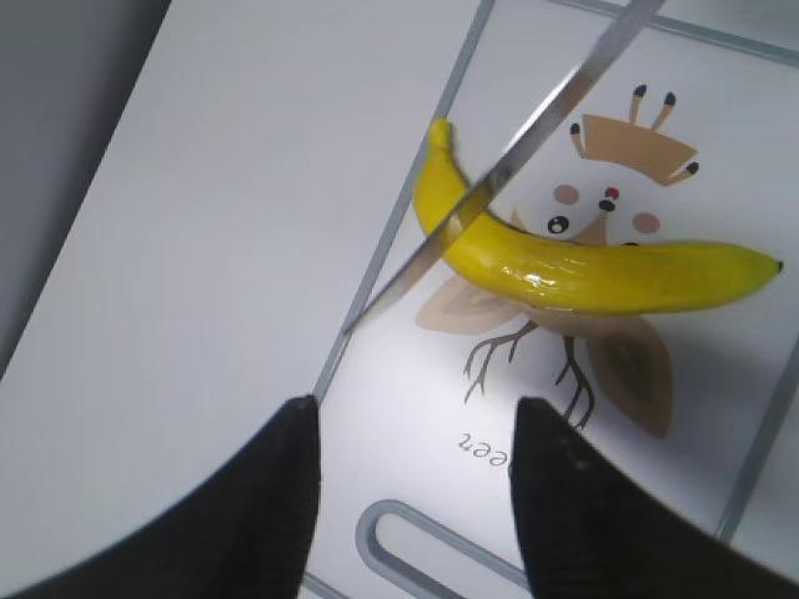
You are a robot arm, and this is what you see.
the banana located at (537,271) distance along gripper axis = 7.1 in
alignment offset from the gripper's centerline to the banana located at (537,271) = 2.4 in to the right, 1.1 in down
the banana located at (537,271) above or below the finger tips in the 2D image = above
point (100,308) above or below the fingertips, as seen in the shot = above
